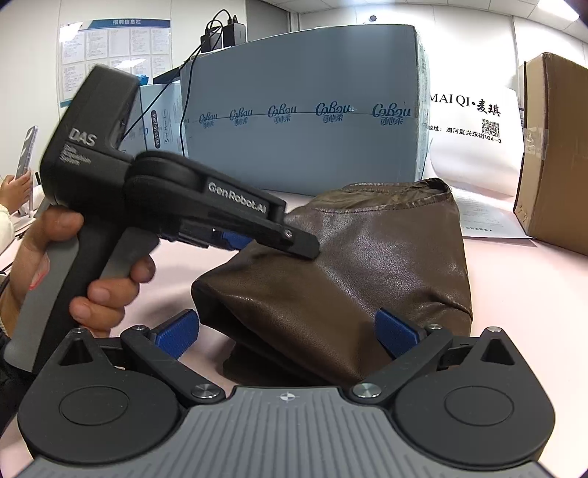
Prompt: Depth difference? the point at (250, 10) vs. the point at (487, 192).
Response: around 2.238 meters

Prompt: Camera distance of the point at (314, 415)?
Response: around 0.050 meters

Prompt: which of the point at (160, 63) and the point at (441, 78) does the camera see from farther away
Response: the point at (160, 63)

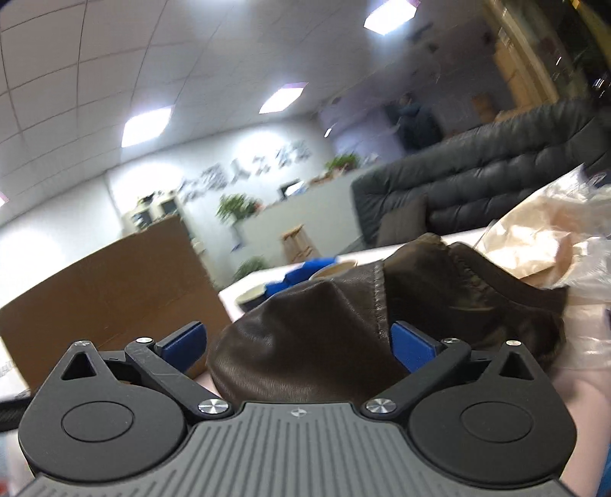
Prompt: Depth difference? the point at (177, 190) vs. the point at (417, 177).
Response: around 2.380 meters

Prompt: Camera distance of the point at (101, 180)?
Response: around 3.460 meters

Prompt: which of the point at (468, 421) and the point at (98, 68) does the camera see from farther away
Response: the point at (98, 68)

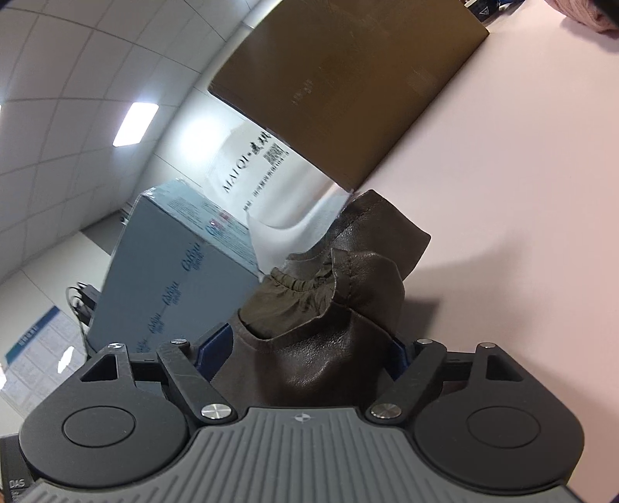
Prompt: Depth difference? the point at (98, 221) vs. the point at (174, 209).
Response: around 3.129 meters

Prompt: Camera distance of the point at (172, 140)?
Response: around 3.850 meters

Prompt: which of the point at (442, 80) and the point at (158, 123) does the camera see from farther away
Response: the point at (158, 123)

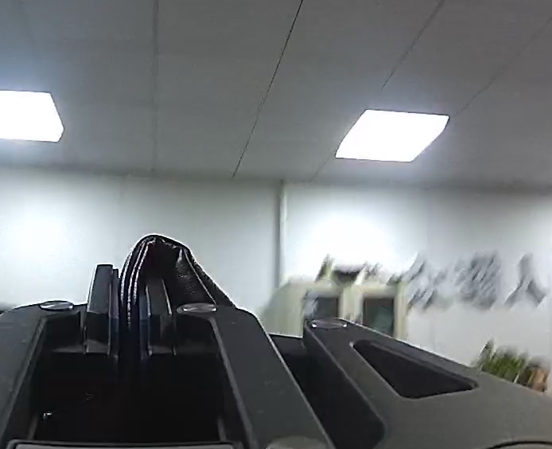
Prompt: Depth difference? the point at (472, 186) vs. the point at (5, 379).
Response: around 4.762 meters

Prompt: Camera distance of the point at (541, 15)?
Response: around 2.547 meters

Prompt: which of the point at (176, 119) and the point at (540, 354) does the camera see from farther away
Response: the point at (540, 354)

